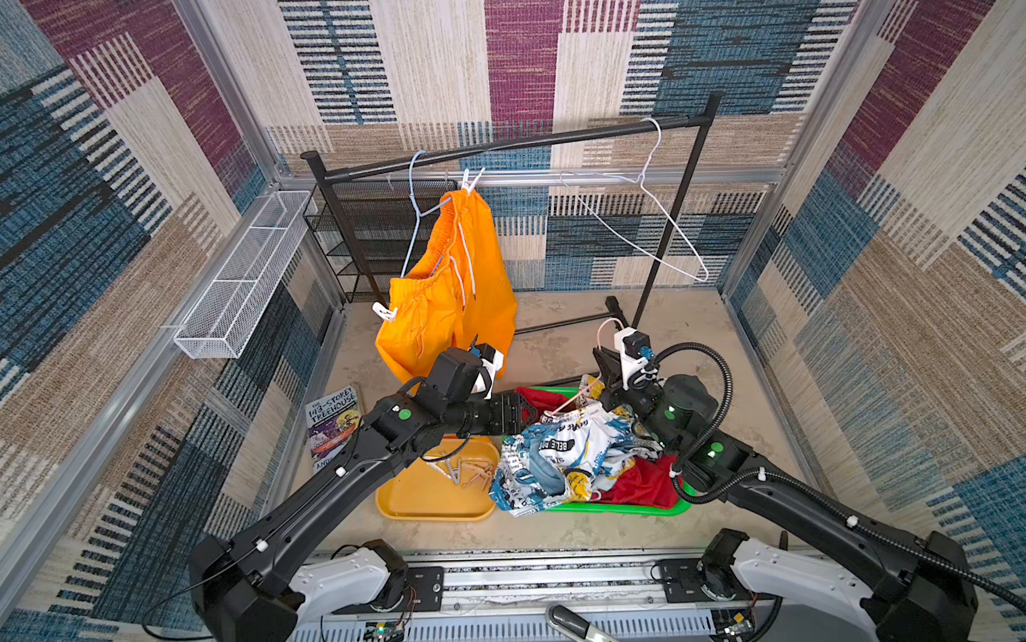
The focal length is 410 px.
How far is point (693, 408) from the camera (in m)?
0.522
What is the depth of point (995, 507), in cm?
56.9
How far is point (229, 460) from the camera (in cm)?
79.9
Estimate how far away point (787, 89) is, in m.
0.837
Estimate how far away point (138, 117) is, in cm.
61.2
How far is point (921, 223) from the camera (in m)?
0.654
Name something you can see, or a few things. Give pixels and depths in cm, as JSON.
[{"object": "white wire mesh basket", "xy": [223, 320], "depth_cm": 72.1}, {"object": "aluminium base rail", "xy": [629, 597], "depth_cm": 74.2}]
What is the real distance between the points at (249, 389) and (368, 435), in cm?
53.3
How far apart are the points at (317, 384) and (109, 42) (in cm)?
74.9
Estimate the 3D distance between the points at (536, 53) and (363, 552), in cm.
92.9
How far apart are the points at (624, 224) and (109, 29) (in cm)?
102.0
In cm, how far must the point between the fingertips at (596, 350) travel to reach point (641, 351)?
14.4
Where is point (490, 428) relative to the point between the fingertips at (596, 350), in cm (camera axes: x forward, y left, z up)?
-8.5, 18.1, -12.0
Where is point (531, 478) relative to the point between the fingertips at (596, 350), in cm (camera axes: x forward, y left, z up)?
-1.2, 11.4, -22.3
